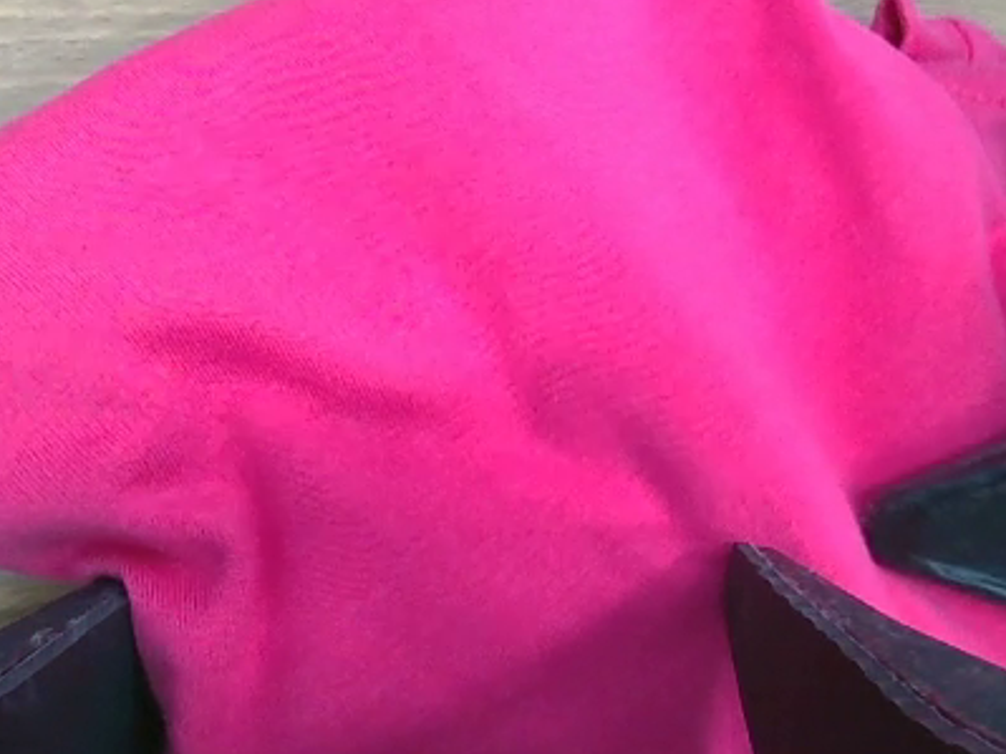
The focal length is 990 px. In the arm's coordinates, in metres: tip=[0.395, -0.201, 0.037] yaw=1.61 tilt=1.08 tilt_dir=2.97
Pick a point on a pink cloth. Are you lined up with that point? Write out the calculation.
Pink cloth: at (523, 266)
Going straight down, the gripper lands at: (465, 565)
Offset right in the image ≈ 0.006 m
Offset up in the image ≈ 0.045 m
Image right, in the arm's axes = (cos(yaw), sin(yaw)) = (cos(1.61), sin(1.61)) = (-0.039, 0.999)
Image up, in the arm's axes = (-sin(yaw), cos(yaw)) = (-0.999, -0.039)
Move = offset right * image right + offset up * image up = 0.006 * (-0.039, 0.999) + 0.045 * (-0.999, -0.039) = (-0.045, 0.004) m
Target = tip + move = (0.395, -0.201) + (-0.045, 0.004) = (0.350, -0.197) m
Distance to move = sqrt((-0.045)^2 + 0.004^2) = 0.045 m
Lined up (within 0.02 m)? 0.045 >= 0.02, so no
